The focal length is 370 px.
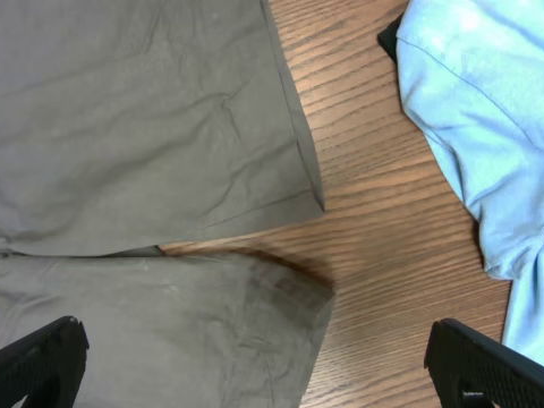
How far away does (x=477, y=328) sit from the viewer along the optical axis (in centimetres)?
29.9

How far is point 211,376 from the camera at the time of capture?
307mm

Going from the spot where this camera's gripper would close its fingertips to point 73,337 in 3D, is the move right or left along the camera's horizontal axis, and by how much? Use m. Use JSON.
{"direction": "left", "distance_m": 0.044}

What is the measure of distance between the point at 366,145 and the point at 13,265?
1.054 feet

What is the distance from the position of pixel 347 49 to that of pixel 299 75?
0.134 feet

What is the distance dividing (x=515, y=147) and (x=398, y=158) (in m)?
0.080

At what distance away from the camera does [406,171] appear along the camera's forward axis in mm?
291

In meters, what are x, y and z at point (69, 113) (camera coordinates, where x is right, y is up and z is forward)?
(-0.171, 0.076, 0.301)

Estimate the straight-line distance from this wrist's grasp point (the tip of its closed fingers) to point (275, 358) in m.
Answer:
0.233

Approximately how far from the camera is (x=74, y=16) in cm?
29.4

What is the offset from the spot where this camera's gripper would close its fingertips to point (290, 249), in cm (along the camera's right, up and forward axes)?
(1.9, -0.3, 20.7)

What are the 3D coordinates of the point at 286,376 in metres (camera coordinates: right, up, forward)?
(0.012, -0.145, 0.309)

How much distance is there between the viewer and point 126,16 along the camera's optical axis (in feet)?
0.956

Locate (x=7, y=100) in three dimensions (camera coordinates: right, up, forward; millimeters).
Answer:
(-227, 89, 303)

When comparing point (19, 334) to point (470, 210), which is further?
point (19, 334)

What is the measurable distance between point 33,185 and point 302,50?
253mm

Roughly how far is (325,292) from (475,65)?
19.8 cm

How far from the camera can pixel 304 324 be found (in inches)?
12.04

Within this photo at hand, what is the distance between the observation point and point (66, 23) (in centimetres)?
29.4

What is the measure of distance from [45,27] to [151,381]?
312 millimetres

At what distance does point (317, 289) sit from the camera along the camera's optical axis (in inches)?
11.93

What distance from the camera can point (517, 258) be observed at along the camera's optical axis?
0.269m

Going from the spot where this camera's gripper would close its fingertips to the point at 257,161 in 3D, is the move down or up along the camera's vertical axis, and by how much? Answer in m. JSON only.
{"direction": "up", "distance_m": 0.069}
